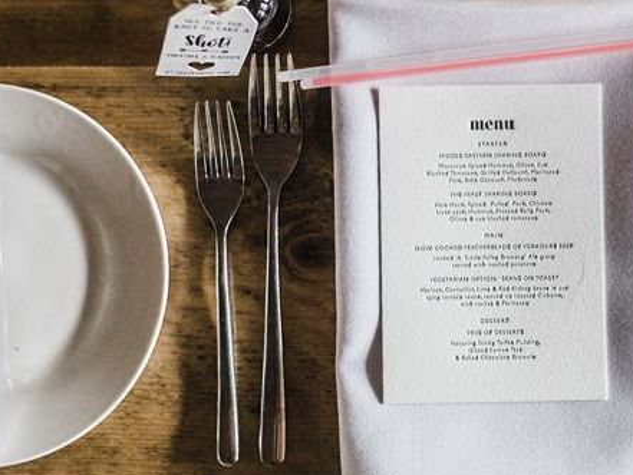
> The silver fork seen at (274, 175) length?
about 19.9 cm
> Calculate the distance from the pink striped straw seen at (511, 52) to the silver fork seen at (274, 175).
about 13.0 cm
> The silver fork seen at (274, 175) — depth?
about 68.5 cm
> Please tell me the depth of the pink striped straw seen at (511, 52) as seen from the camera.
about 68.6 cm
